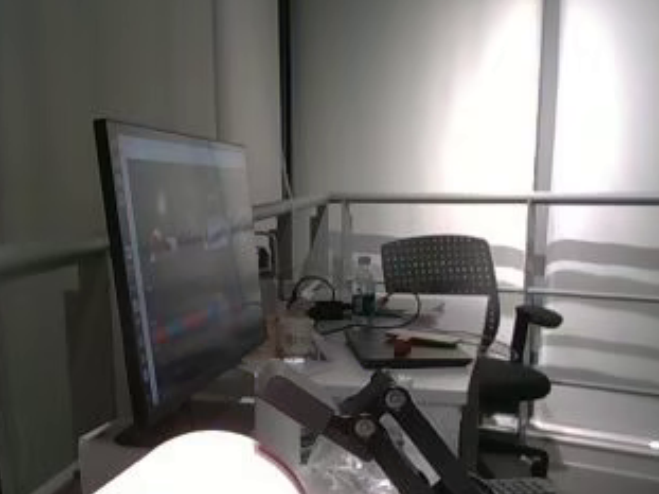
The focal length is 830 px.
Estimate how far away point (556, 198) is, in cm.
292.1
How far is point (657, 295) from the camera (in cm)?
292.6
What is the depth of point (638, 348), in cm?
299.2
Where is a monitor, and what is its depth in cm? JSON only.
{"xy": [174, 189], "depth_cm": 119.8}
